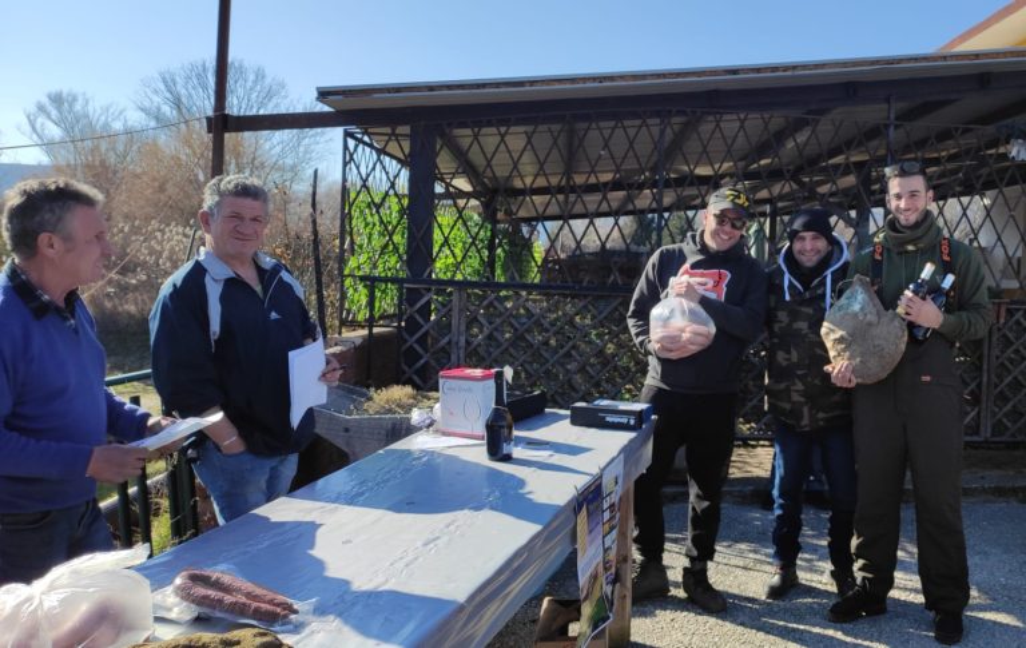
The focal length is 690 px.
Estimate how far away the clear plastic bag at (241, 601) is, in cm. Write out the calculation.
Opposite edges: (153, 594), (311, 610)
True size ~ 26.2 cm
Size in the image = sqrt((311 - 153)**2 + (610 - 594)**2) = 159 px
Depth = focal length * true size / size in the image = 690 * 26.2 / 159 = 113.7 cm
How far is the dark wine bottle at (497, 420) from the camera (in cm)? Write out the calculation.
Opposite edges: (499, 369), (498, 460)
True size ~ 28.4 cm
Size in the image = sqrt((499 - 498)**2 + (460 - 369)**2) = 91 px
Depth = focal length * true size / size in the image = 690 * 28.4 / 91 = 215.3 cm
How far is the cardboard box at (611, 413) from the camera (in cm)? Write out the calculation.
Opposite edges: (569, 411), (651, 417)
True size ~ 31.1 cm
Size in the image = sqrt((651 - 569)**2 + (417 - 411)**2) = 82 px
Depth = focal length * true size / size in the image = 690 * 31.1 / 82 = 261.7 cm
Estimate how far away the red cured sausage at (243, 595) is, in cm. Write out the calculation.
Opposite edges: (173, 581), (297, 609)
True size ~ 21.2 cm
Size in the image = sqrt((297 - 173)**2 + (609 - 581)**2) = 127 px
Depth = focal length * true size / size in the image = 690 * 21.2 / 127 = 115.2 cm
